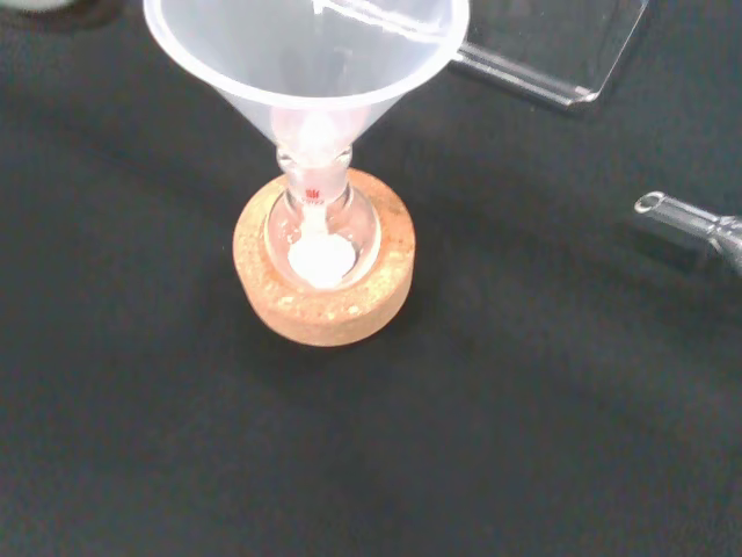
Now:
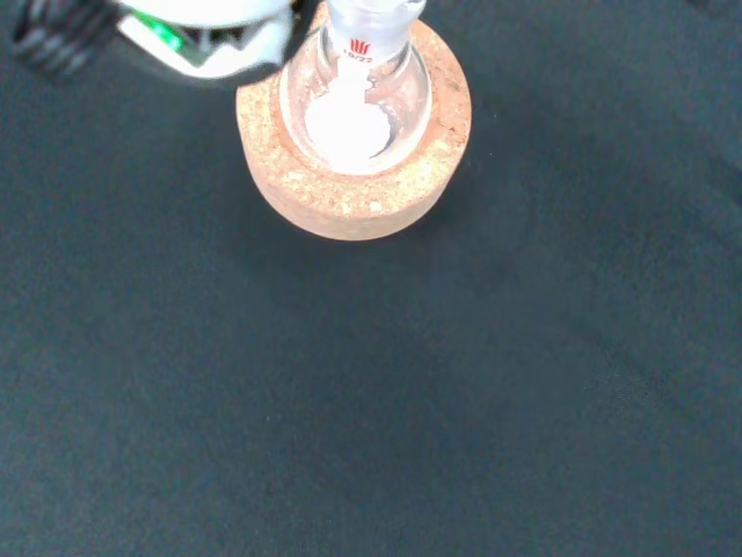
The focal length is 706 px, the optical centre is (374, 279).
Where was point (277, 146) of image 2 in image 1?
[270, 281]
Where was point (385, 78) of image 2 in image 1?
[338, 212]
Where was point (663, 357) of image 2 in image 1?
[617, 388]
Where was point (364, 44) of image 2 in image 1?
[315, 191]
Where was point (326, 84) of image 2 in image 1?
[297, 227]
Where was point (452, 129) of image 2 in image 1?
[401, 241]
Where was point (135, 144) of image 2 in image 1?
[162, 306]
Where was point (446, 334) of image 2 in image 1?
[434, 404]
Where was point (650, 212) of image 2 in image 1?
[578, 277]
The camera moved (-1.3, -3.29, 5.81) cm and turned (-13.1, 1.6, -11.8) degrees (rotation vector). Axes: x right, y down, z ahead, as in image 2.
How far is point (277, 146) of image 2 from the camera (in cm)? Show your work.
Same point in image 1: (270, 281)
Lens distortion: small
With the camera's turn undone = (270, 281) rotated by (13.1, -1.6, 11.8) degrees = (265, 93)
Disparity in y = 93 - 146 = -53 px
Pixels from centre = 93 - 279 = -186 px
Depth = (focal length * move down - pixels from centre * move ahead) / disparity = (706 * (-3.29) - (-186) * 5.81) / (-53) = (-2322.74 - (-1080.66)) / (-53) = -1242.08 / (-53) = 23.4 cm
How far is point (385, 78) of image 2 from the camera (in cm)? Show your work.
Same point in image 1: (338, 212)
Lens distortion: small
With the camera's turn undone = (338, 212) rotated by (13.1, -1.6, 11.8) degrees = (348, 35)
Disparity in y = 35 - 78 = -43 px
Pixels from centre = 35 - 279 = -244 px
Depth = (focal length * move down - pixels from centre * move ahead) / disparity = (706 * (-3.29) - (-244) * 5.81) / (-43) = (-2322.74 - (-1417.64)) / (-43) = -905.1 / (-43) = 21.0 cm
